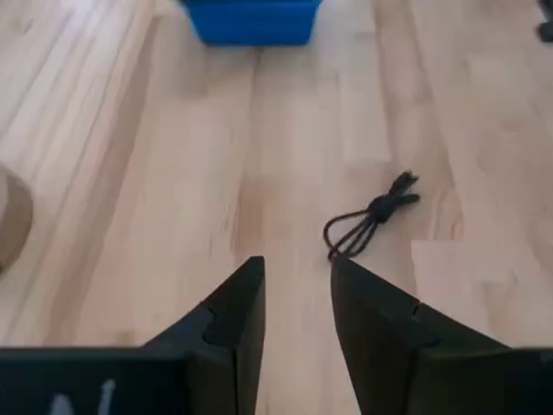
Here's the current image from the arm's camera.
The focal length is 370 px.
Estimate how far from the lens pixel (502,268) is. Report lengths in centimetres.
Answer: about 28.6 centimetres
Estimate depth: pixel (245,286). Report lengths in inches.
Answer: about 3.3 inches
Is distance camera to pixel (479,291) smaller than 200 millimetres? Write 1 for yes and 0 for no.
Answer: 0
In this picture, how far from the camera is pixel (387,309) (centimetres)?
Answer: about 7.2 centimetres
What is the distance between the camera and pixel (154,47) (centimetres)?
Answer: about 44.2 centimetres
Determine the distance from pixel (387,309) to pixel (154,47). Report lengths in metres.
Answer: about 0.457 metres
